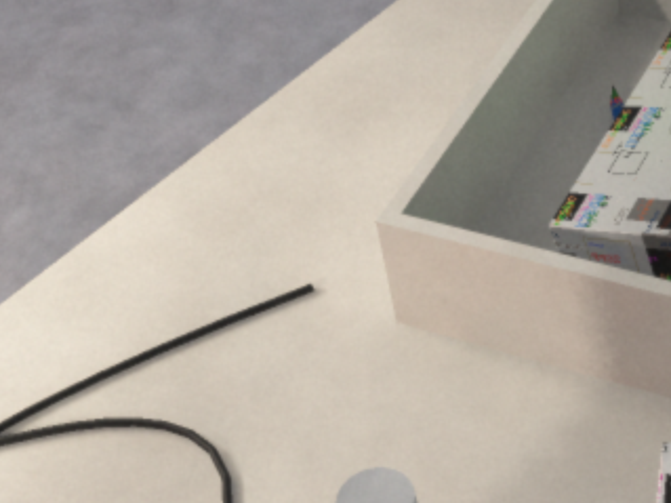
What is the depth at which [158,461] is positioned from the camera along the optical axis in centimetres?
95.6

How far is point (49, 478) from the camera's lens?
3.152 ft

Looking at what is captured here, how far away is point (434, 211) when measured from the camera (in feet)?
3.238

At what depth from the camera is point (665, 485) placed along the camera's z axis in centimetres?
77.8

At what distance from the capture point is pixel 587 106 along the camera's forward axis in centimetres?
110.1
